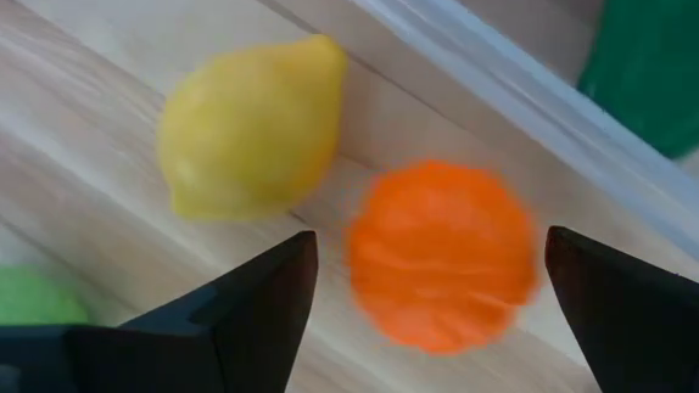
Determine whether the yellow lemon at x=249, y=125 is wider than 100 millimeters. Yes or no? no
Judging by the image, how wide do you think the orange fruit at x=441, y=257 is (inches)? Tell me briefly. The orange fruit at x=441, y=257 measures 1.9 inches across.
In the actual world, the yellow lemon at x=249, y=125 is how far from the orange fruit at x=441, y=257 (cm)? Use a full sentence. Measured in 3D, the distance from the yellow lemon at x=249, y=125 to the orange fruit at x=441, y=257 is 5.4 centimeters.
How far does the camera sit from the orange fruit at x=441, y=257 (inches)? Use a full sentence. The orange fruit at x=441, y=257 lies at roughly 3.6 inches from the camera.
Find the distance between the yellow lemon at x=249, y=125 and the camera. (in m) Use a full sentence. The z-distance from the camera to the yellow lemon at x=249, y=125 is 0.091 meters.
